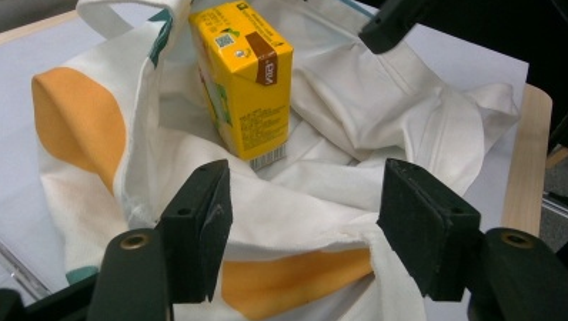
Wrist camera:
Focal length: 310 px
Q: Give the depth of pixel column 341, row 290 relative to the camera.
A: around 20.2 cm
Q: Give the depth of pixel column 358, row 176 relative to the camera.
A: around 18.1 cm
Q: Give the depth of pixel column 10, row 92 relative to the camera.
A: around 27.6 cm
